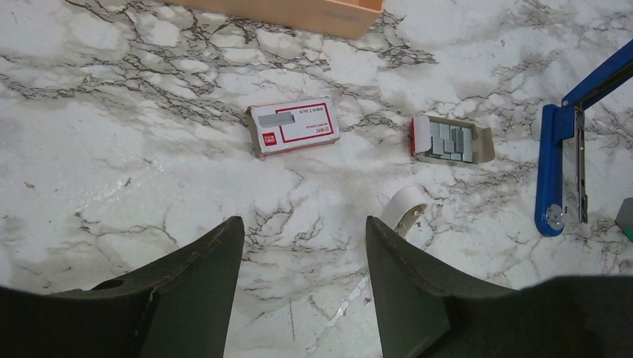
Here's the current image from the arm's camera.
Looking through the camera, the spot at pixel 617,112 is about 0.424 meters away.
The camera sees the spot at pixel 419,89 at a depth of 0.320 meters.
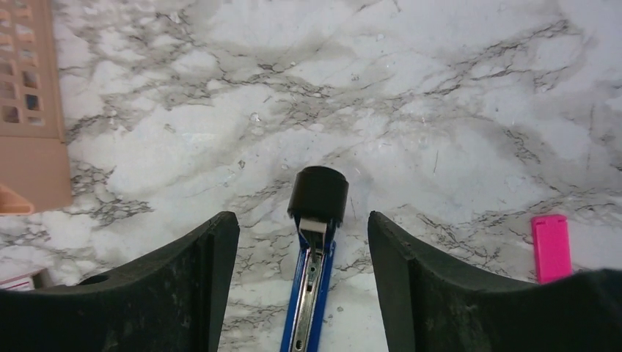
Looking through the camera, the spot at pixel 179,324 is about 0.084 meters away.
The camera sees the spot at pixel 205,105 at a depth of 0.300 meters.
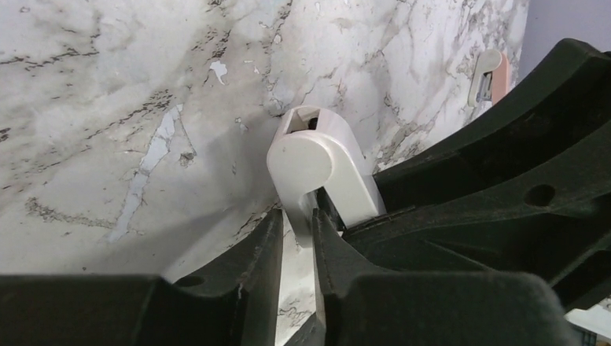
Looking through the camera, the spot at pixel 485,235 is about 0.133 meters away.
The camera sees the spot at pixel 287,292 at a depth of 0.210 meters.
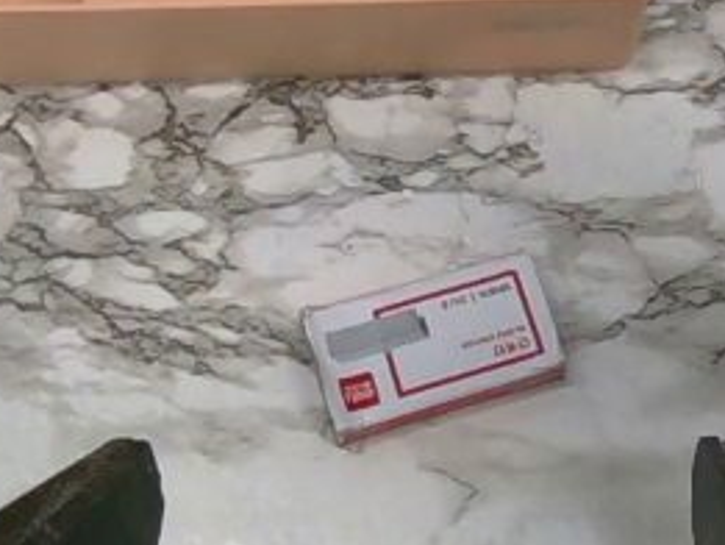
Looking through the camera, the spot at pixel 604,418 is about 0.343 meters away.
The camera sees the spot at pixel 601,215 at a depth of 0.364 meters.
